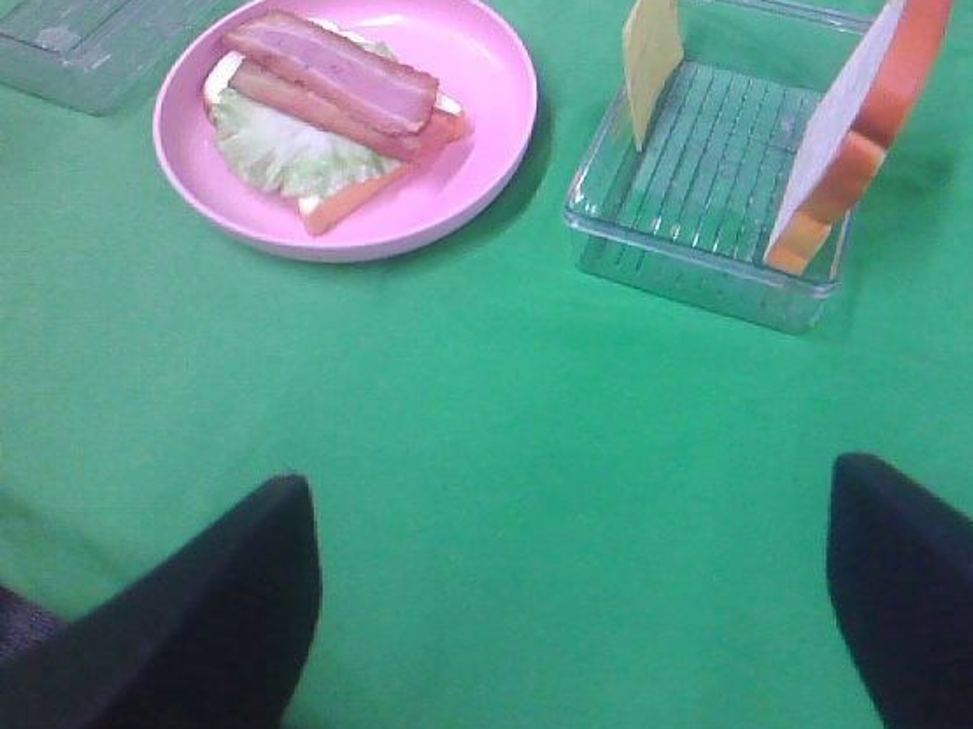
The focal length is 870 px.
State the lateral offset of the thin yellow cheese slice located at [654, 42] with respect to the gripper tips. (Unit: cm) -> 6.2 right
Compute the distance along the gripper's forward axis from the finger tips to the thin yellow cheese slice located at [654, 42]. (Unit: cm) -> 41.1
